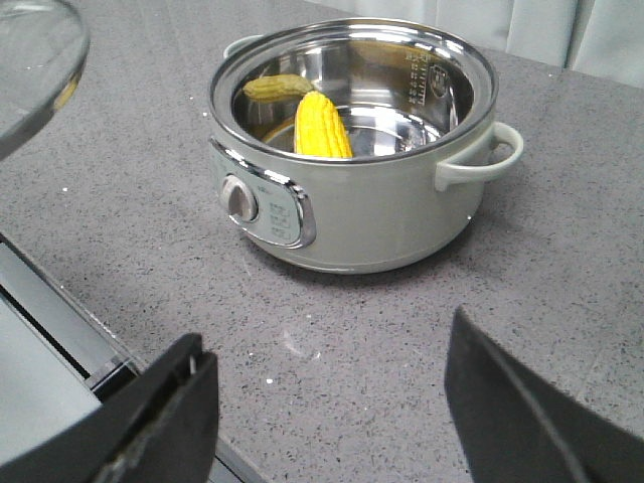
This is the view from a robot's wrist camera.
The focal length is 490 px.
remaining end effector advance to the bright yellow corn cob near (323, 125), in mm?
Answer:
about 350 millimeters
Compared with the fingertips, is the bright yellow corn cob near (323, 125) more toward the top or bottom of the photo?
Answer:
top
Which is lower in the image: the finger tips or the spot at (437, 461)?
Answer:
the spot at (437, 461)
